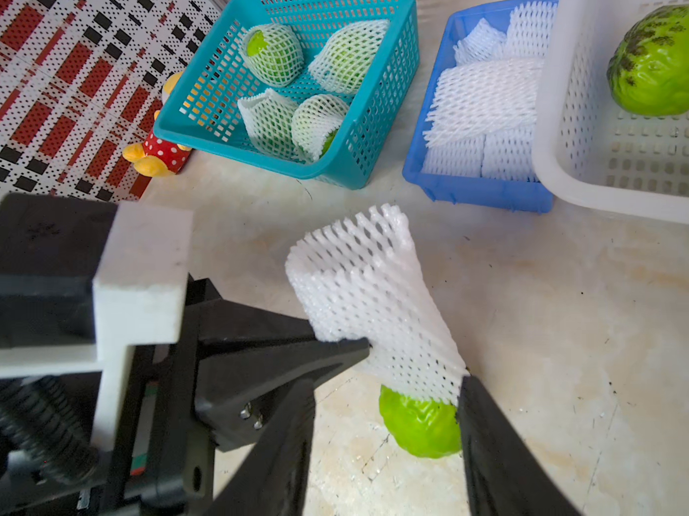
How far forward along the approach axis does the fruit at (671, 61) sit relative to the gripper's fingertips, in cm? 19.5 centimeters or so.
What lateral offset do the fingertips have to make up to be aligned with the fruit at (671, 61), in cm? It comes to 20.4 centimeters to the right.
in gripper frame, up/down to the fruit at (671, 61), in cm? Roughly 7.3 centimeters up.
